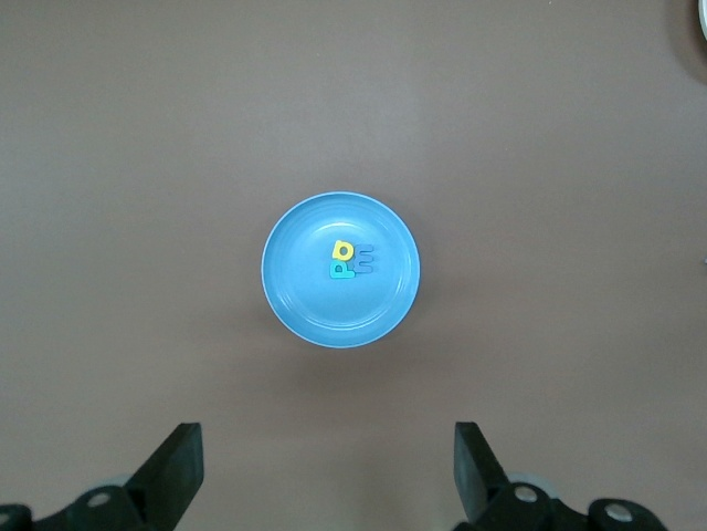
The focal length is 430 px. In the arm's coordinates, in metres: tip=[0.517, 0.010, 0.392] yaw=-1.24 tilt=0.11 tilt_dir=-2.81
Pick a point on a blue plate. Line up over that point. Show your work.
Blue plate: pixel (339, 271)
Where the gripper would land: (348, 260)
Gap right in the picture ≈ -0.012 m
Gap up in the picture ≈ -0.015 m
Picture right, in the arm's axes = (cos(yaw), sin(yaw)) = (cos(-1.24), sin(-1.24)) = (0.325, -0.946)
Picture up, in the arm's axes = (-sin(yaw), cos(yaw)) = (0.946, 0.325)
Move = gap right * picture right + gap up * picture up = -0.012 * (0.325, -0.946) + (-0.015) * (0.946, 0.325) = (-0.018, 0.006) m
Target = tip + move = (0.517, 0.010) + (-0.018, 0.006) = (0.499, 0.016) m
Distance to move = sqrt((-0.018)^2 + 0.006^2) = 0.019 m
Already lined up (within 0.02 m)? 0.019 < 0.02, so yes
